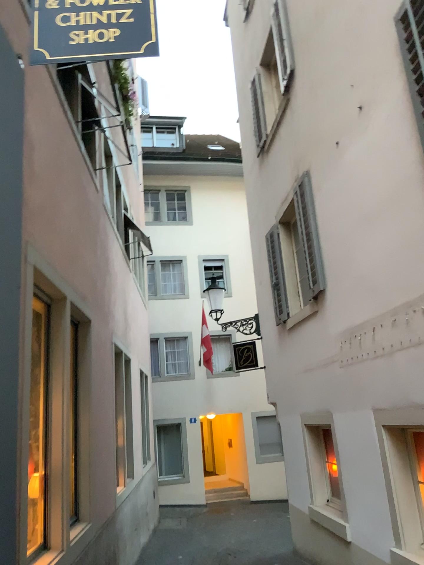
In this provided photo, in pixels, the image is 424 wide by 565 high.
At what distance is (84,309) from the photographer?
192 inches

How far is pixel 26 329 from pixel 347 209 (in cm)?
331

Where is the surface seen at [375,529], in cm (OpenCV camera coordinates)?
(152, 234, 436)

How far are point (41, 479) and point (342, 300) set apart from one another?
3.27 meters

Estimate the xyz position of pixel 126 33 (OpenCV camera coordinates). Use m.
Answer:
(-0.48, -1.36, 2.64)

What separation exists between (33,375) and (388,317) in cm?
304

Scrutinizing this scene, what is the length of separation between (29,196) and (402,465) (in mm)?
3809

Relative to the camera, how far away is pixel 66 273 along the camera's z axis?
14.3 ft

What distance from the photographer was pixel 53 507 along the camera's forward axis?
3.70m

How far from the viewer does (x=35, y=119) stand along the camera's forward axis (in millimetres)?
3590

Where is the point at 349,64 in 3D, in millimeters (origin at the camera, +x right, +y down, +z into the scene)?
(1361, -2099, 4660)

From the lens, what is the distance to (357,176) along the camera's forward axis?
4484 mm

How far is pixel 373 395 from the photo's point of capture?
14.2 ft

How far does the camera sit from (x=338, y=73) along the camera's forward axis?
4.96 meters

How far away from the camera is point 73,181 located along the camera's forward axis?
16.1 feet

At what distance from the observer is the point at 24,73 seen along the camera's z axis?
344 centimetres
